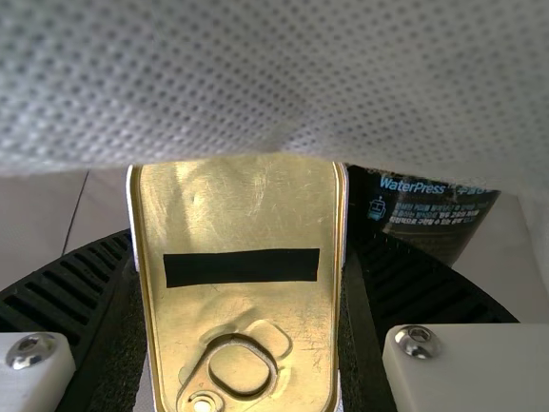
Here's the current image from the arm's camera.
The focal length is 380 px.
[request] Estimate how far from the lens the SPAM tin seen at (245, 207) is. Give it in inches.
[reply] 3.8
[request] Determine the additional camera distance of the point at (359, 291) over the point at (66, 379). Give it in inches.
[reply] 0.9
[request] Can you tell how far the point at (245, 383) is from the camera (inches)?
[reply] 4.1
[request] What is the distance between the camera and the point at (269, 202) (inches)?
[reply] 3.8
